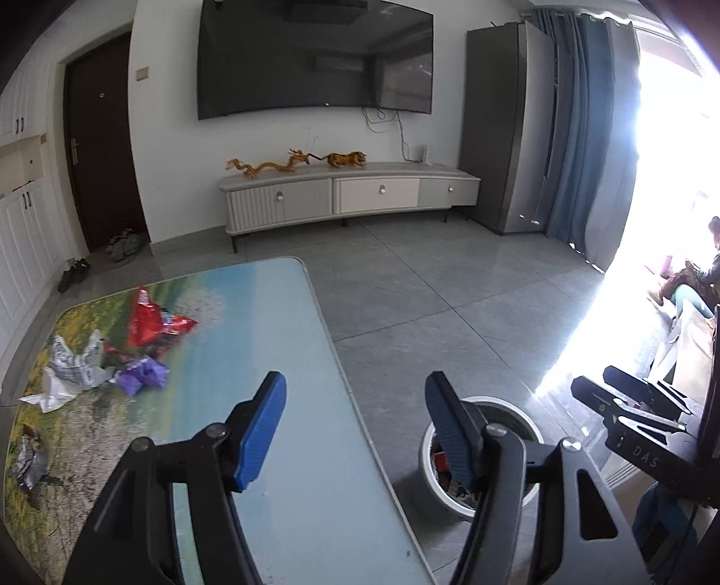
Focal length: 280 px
whether the bin at (518, 416) is farther from the viewer than the low TV cabinet at (351, 194)
(Y/N) -> N
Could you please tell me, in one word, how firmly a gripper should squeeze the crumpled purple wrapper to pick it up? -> Gently
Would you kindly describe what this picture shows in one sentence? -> Black gripper jaws are held over a table with crumpled wrappers on it, beside a round bin, in a living room with a wall-mounted TV, a low cabinet and blue curtains.
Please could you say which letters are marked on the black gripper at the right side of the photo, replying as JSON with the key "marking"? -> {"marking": "DAS"}
The purple wrapper at (142, 376) is how far from the camera? Answer in millimetres. -> ~237mm
Taking 410mm as the threshold, is the red wrapper at (153, 321) beyond it from the camera? (Y/N) -> N
